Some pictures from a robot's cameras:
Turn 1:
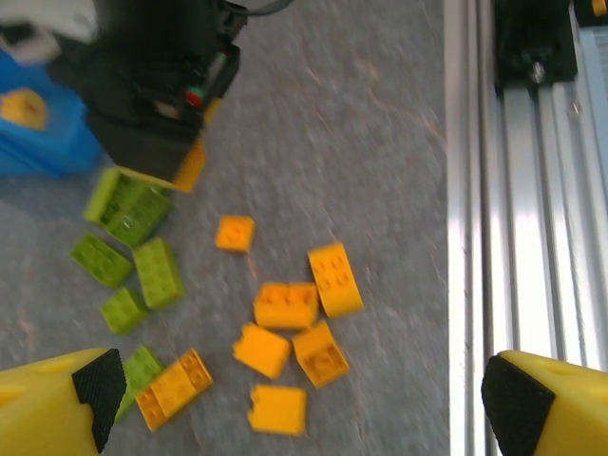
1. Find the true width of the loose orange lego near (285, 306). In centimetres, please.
5.3
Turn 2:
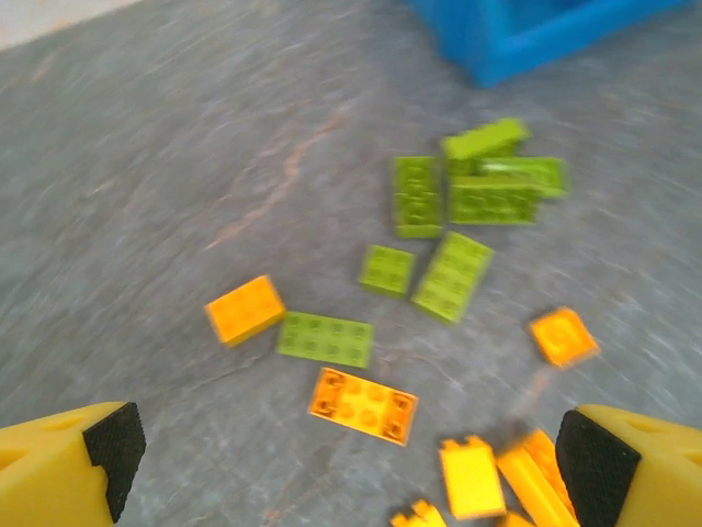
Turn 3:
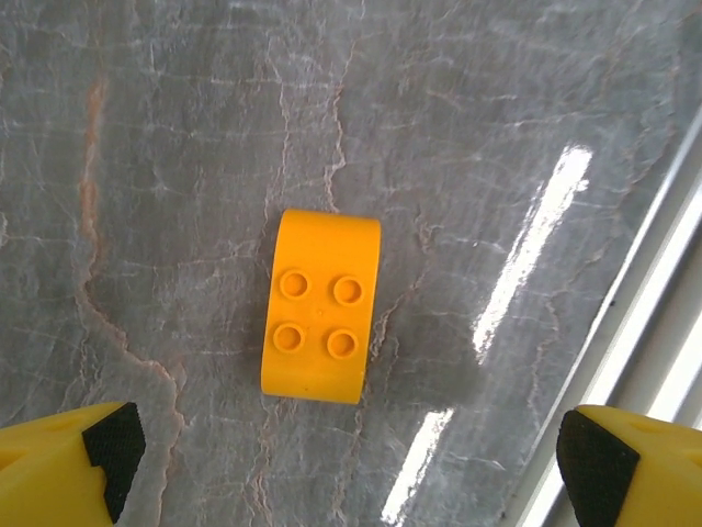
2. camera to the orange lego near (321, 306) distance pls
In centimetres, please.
13.1
